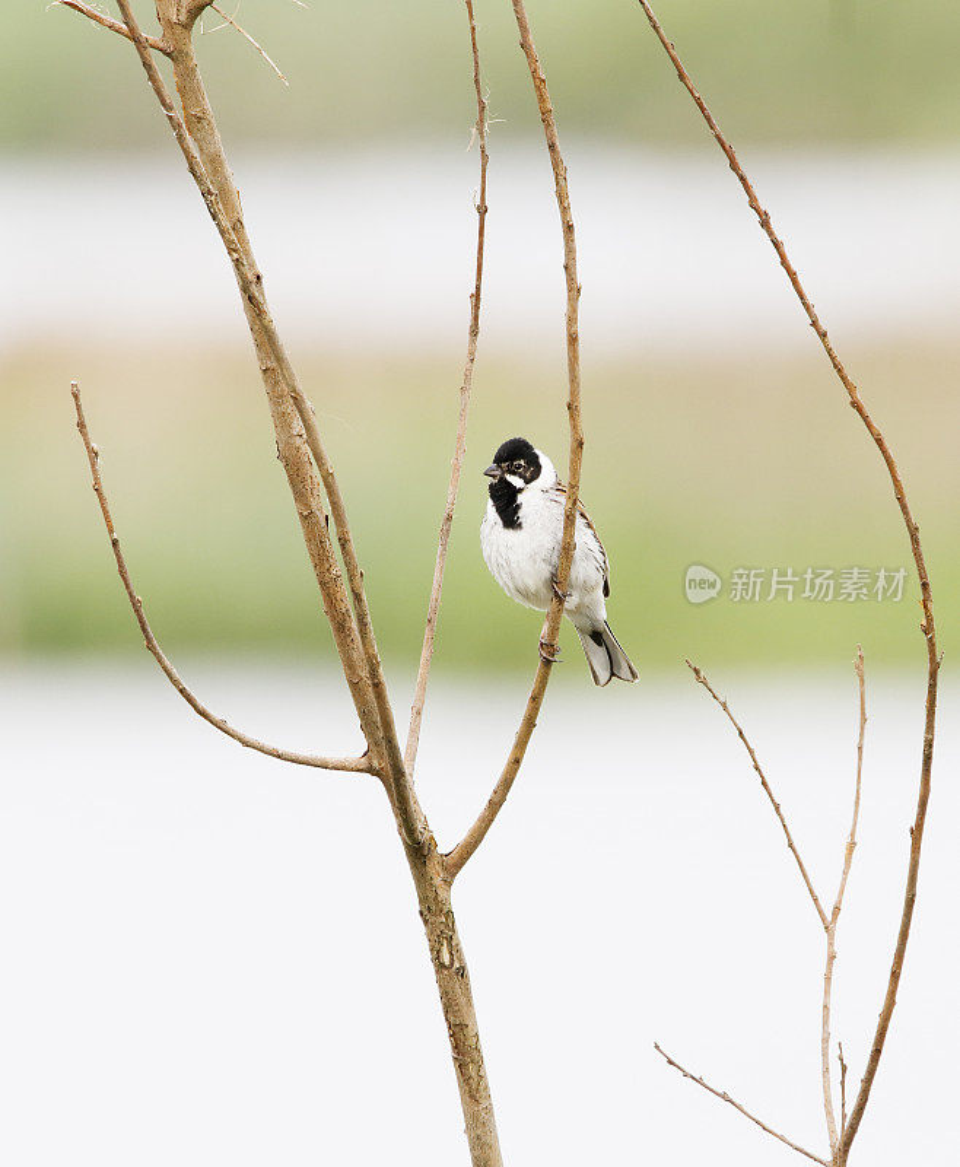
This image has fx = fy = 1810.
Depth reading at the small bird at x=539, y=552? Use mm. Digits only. 998
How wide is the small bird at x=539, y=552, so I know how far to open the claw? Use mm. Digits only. 63
